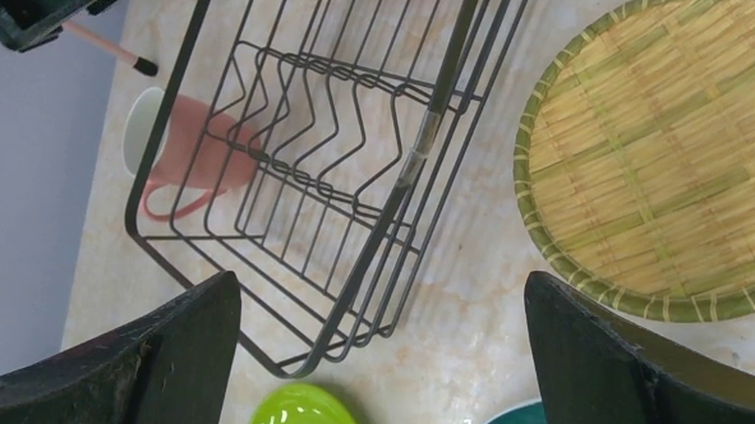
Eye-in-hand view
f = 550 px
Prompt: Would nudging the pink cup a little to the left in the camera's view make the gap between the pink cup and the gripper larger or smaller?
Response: larger

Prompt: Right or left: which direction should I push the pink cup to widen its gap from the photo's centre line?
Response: left

